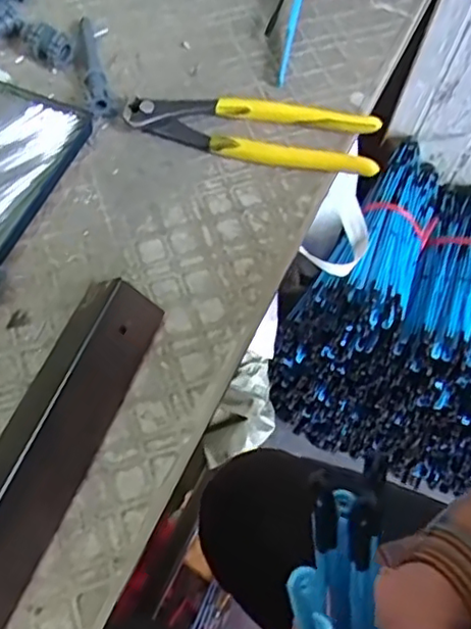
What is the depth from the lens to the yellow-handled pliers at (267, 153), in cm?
42.4
